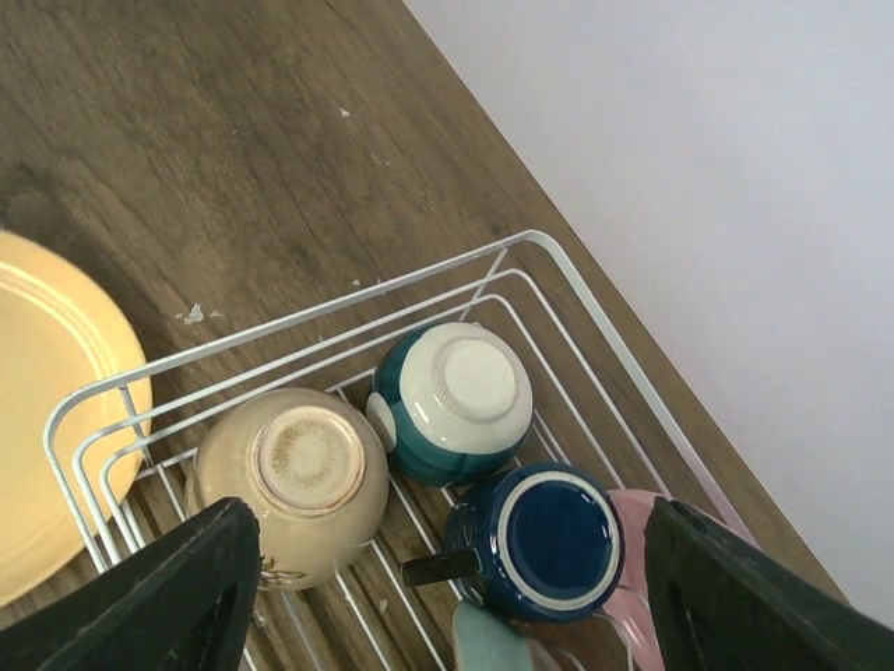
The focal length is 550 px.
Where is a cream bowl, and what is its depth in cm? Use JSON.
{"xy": [289, 482], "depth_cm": 27.3}
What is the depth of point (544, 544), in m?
0.287
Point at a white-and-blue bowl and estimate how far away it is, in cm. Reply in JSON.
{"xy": [454, 399], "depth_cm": 33.2}
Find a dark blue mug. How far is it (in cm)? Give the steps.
Location: (538, 545)
Opposite edges: (499, 612), (547, 463)
Size in pixels = √((547 - 499)² + (612 - 463)²) = 157 px
Actual size ≈ 8.2 cm
Depth = focal length × actual size / size in pixels = 550 × 8.2 / 157 = 28.7 cm
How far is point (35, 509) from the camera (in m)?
0.281
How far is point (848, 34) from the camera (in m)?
0.350
